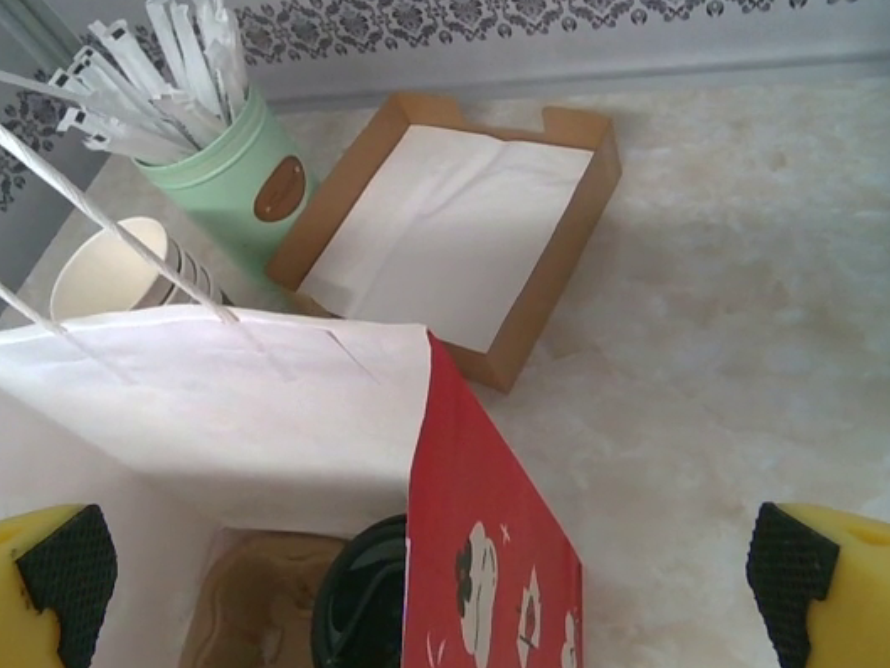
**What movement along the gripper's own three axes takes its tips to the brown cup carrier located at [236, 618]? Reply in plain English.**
Getting the fingertips onto the brown cup carrier located at [236, 618] requires moving 11.3 centimetres to the left, 27.0 centimetres down and 19.5 centimetres forward.

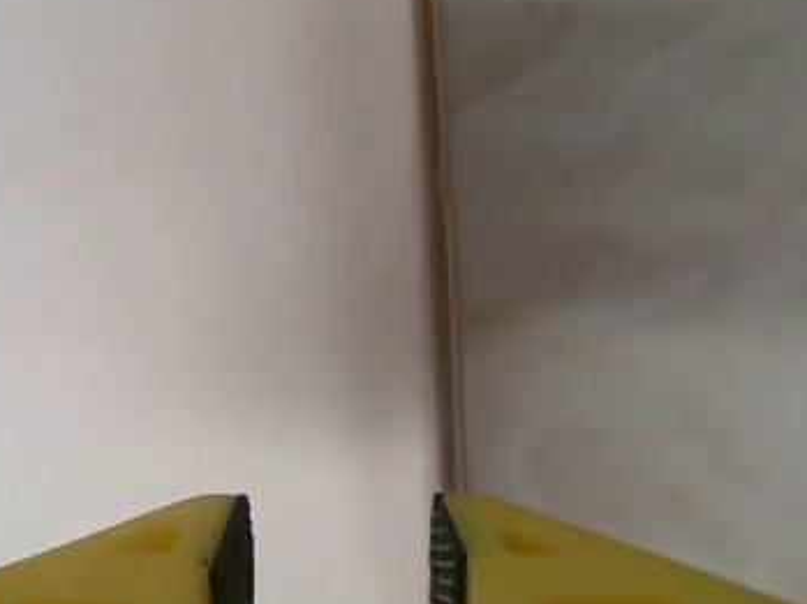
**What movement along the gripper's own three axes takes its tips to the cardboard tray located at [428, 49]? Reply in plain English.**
Getting the fingertips onto the cardboard tray located at [428, 49] requires moving 1.5 centimetres to the right, 2.7 centimetres up and 8.5 centimetres forward.

